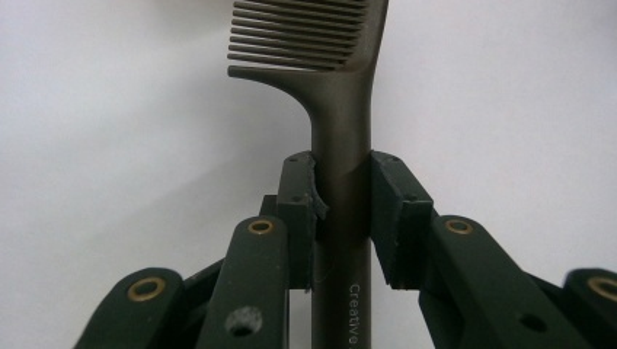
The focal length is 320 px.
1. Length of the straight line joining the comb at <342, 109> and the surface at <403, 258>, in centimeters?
About 4.1 centimeters
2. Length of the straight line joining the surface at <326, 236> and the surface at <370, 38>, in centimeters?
About 5.7 centimeters
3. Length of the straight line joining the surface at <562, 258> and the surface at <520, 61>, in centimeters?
About 12.6 centimeters
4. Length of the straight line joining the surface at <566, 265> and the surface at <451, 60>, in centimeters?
About 12.9 centimeters
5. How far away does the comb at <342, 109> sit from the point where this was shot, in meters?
About 0.084 meters
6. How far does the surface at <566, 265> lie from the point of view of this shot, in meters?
About 0.152 meters
